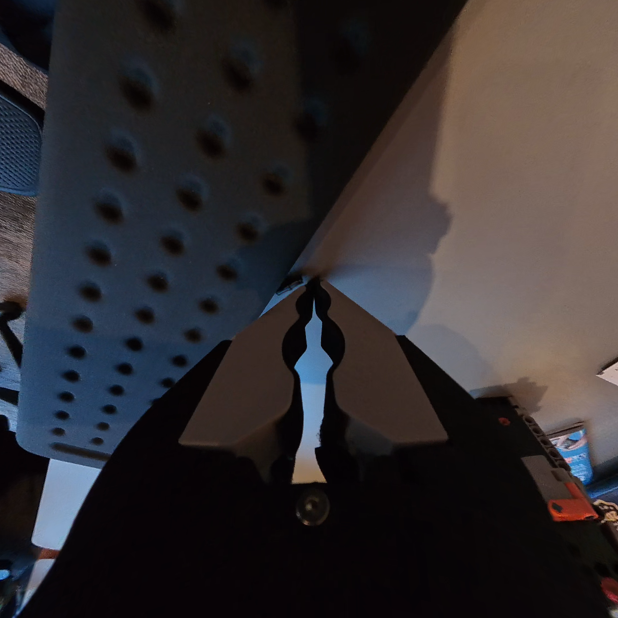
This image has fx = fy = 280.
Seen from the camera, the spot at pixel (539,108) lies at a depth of 11 cm.
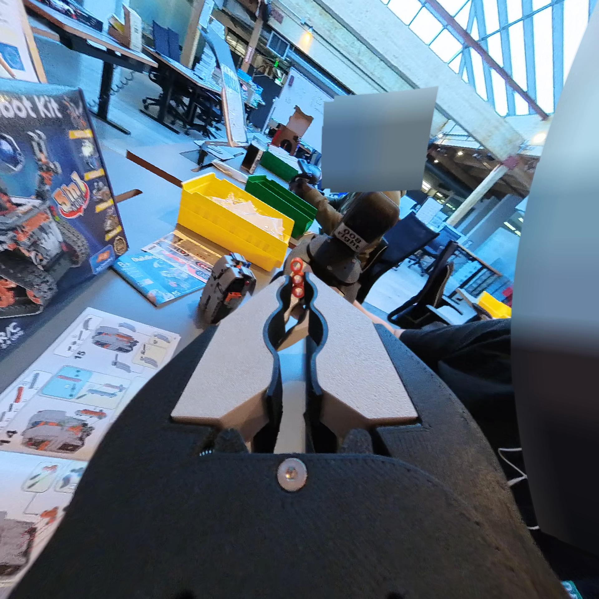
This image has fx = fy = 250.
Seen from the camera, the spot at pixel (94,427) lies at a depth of 25 cm.
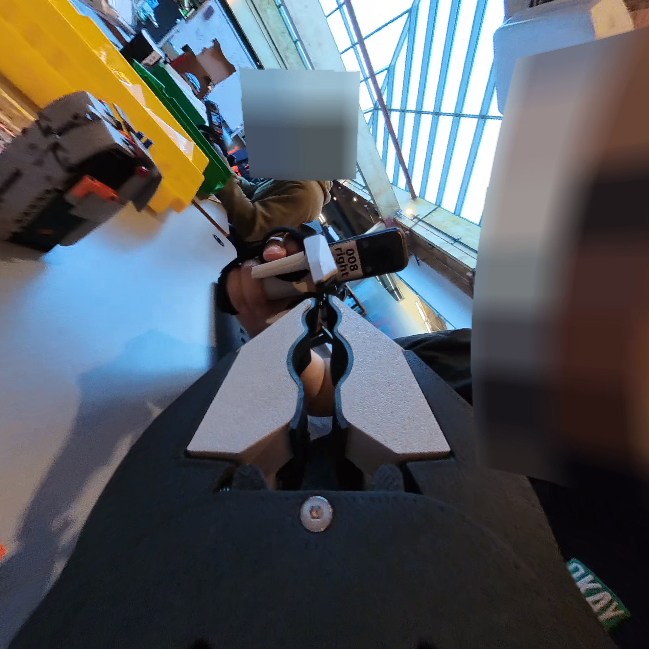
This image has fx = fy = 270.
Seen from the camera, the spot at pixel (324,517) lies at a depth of 5 cm.
